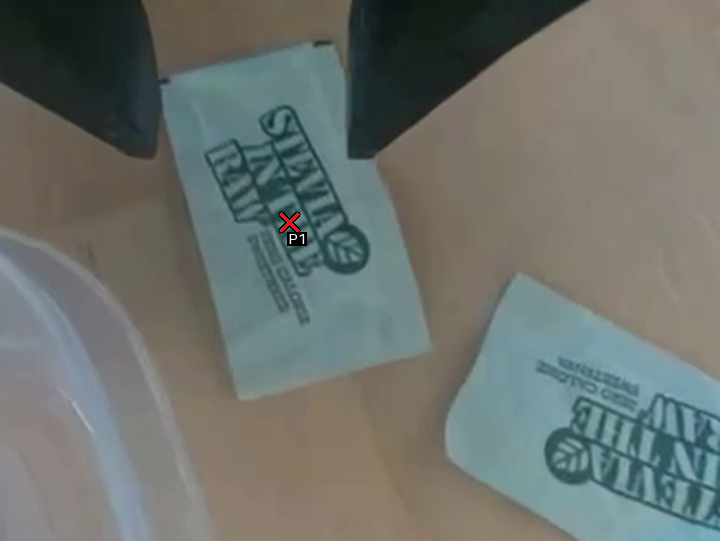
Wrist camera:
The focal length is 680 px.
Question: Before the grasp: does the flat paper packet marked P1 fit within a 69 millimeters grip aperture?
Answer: yes

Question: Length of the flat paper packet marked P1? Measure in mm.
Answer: Measured along its longest side, the flat paper packet marked P1 is about 60 millimeters.

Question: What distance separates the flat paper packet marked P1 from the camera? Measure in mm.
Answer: The distance between the lens and the flat paper packet marked P1 is 118 millimeters.

